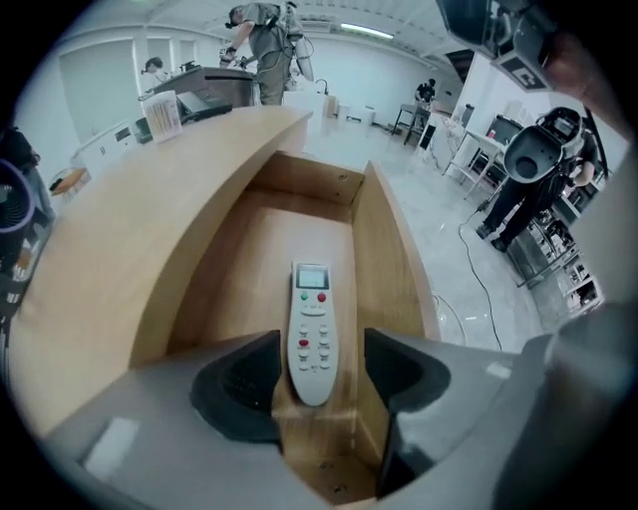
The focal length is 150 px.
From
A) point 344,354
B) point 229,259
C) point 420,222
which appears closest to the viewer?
point 344,354

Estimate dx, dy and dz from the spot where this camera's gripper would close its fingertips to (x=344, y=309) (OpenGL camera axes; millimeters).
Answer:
(17, -3, -46)

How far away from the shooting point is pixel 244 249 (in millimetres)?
165

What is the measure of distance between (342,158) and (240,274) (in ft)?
4.939

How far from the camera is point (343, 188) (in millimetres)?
218

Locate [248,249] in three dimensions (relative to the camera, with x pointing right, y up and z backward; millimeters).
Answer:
(-85, 9, -166)

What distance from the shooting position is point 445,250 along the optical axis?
0.735 metres

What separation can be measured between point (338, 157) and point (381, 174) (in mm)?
1394

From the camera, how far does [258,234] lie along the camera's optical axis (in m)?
0.179

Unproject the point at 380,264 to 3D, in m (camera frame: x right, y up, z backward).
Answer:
(0.055, -0.007, -0.133)

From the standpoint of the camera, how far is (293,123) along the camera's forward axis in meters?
0.168

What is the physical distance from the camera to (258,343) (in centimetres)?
7.1

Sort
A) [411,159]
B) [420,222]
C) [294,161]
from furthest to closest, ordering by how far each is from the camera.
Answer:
[411,159] > [420,222] > [294,161]

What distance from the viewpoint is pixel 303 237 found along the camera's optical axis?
19.1cm

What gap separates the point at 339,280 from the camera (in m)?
0.172

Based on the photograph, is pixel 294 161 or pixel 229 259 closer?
pixel 229 259

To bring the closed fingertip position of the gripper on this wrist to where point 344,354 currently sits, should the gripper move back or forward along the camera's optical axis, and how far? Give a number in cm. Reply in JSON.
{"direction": "forward", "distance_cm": 2.0}

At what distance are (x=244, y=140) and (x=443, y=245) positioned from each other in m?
1.038

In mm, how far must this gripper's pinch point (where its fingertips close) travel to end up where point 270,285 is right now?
77

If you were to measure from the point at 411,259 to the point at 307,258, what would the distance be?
11.2cm

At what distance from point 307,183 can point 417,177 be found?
1711 mm

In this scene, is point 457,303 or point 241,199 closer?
point 241,199

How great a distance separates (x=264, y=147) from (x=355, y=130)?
3326 millimetres

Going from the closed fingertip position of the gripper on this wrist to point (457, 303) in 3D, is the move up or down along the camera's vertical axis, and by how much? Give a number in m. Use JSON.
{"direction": "down", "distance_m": 0.164}

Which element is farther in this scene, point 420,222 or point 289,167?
point 420,222

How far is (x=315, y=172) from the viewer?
20.0 centimetres

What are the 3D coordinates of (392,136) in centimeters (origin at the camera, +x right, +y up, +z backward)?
(167.5, 283.4, -278.0)
